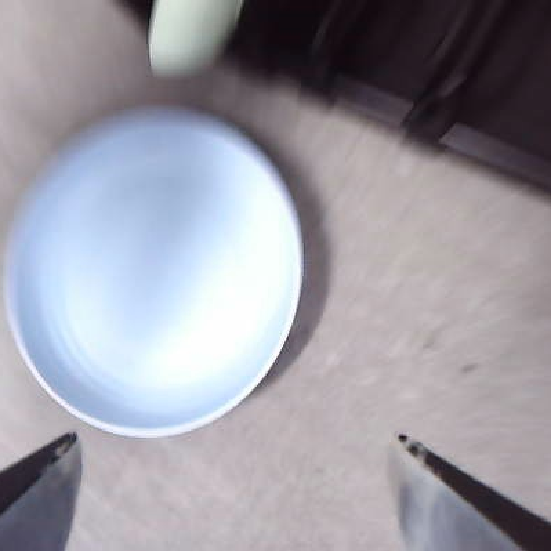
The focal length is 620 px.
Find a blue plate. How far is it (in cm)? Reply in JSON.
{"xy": [155, 269], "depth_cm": 40.3}
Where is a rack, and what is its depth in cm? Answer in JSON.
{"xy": [511, 83], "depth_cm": 34.3}
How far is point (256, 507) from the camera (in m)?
0.377
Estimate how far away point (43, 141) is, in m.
0.442
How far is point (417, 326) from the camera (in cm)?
35.5
